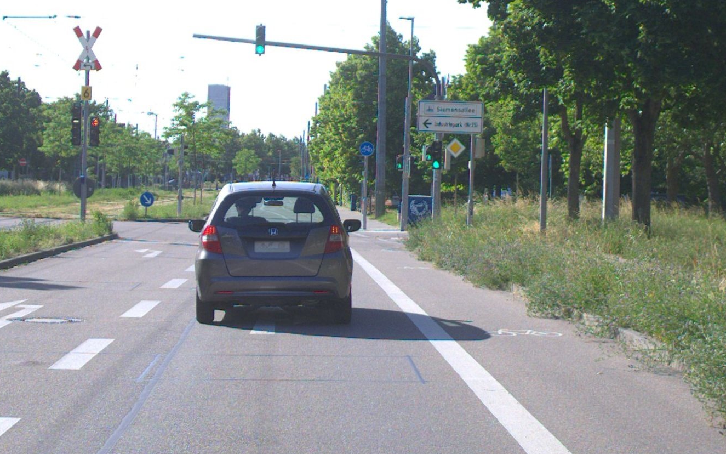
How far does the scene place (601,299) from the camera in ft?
61.1

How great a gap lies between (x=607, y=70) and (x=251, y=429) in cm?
2598

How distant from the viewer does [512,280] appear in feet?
90.8

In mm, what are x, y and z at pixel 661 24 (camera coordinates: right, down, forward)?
(5029, -3375, 31670)

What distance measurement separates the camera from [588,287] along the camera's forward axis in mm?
20737

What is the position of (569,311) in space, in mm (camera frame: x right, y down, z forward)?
(2324, 949, 21283)

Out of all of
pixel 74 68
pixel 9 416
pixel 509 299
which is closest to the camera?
pixel 9 416

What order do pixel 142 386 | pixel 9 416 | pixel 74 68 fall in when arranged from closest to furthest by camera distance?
1. pixel 9 416
2. pixel 142 386
3. pixel 74 68

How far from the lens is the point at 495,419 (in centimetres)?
1214

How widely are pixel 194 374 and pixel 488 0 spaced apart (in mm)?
32600

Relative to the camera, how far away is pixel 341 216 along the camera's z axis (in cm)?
1913

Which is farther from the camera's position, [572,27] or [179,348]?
[572,27]

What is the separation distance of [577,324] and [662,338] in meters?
5.24

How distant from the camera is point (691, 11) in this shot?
102ft

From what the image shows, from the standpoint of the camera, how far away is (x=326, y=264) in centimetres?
1899

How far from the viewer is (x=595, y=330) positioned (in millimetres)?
18187

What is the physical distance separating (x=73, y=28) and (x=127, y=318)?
32.2 m

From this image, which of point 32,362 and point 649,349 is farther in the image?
point 649,349

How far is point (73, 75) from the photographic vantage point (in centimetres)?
5195

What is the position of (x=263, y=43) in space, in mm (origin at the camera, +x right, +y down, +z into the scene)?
(-2803, -5170, 52995)

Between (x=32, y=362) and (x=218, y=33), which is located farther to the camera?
(x=218, y=33)

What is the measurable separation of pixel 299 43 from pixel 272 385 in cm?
3964

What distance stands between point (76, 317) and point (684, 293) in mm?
6499
